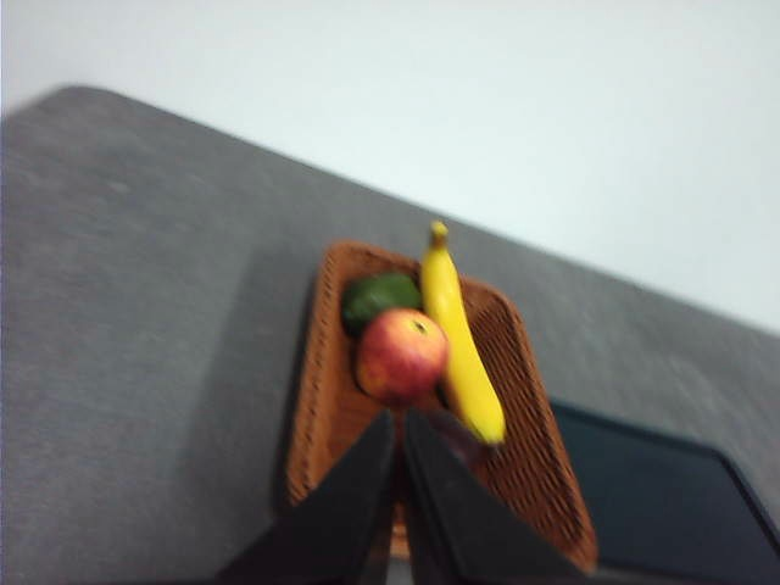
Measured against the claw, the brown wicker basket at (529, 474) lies right.
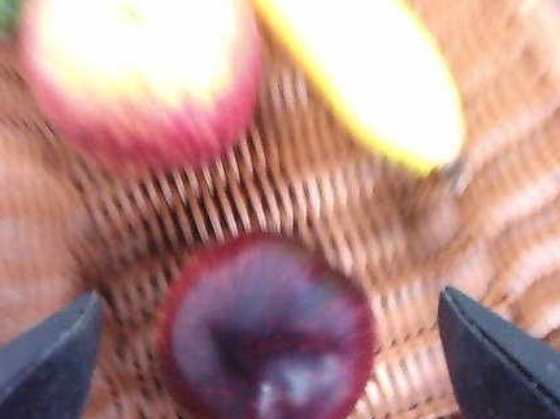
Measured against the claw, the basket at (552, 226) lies right.
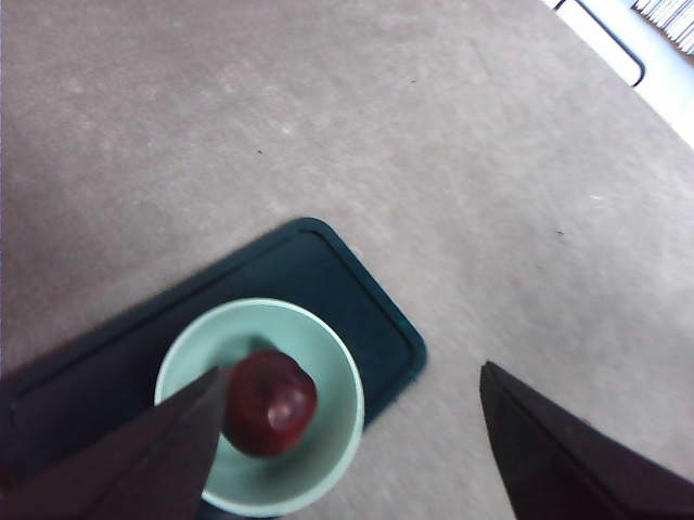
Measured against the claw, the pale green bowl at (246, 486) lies left.
